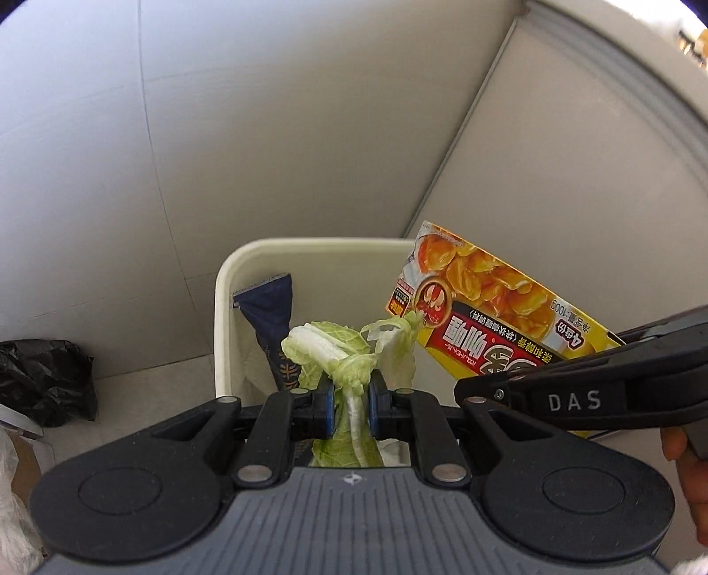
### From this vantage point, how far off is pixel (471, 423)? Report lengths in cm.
7.9 cm

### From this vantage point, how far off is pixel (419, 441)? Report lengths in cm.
7.0 cm

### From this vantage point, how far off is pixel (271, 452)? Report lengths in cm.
6.3 cm

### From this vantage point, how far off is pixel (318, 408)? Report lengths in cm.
9.2 cm

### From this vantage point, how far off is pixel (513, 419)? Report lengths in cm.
7.7 cm

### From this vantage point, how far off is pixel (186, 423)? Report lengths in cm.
7.4 cm

